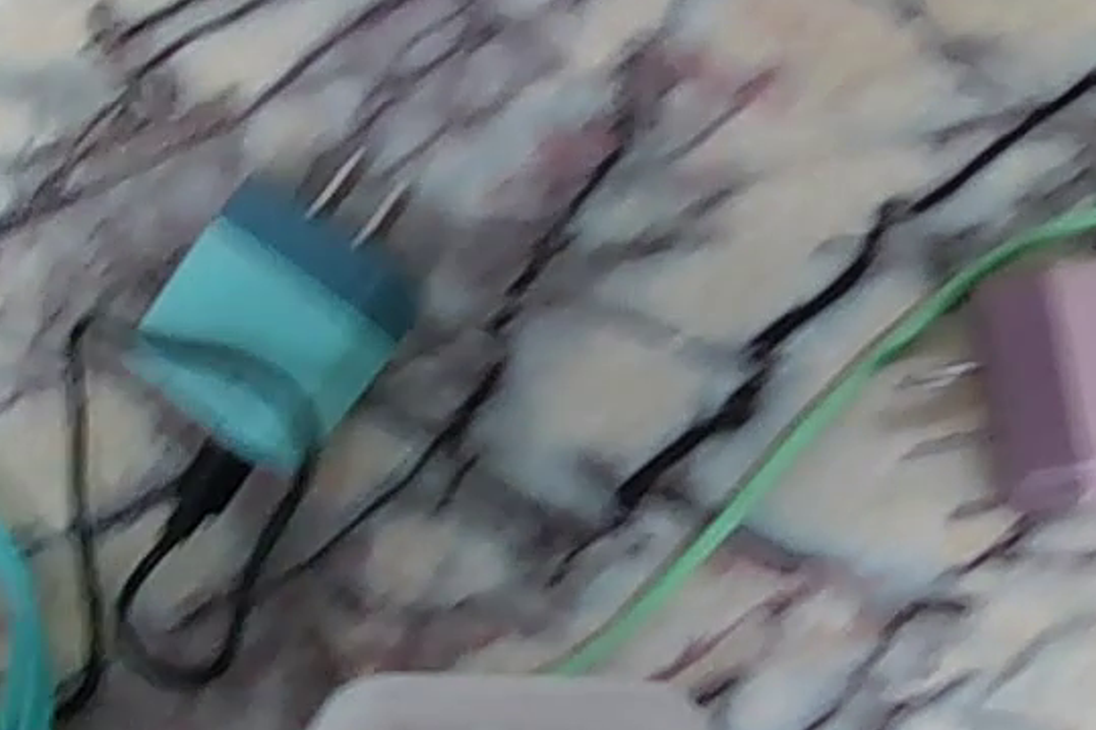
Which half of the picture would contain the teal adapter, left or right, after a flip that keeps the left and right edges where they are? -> left
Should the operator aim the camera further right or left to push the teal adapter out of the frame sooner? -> right
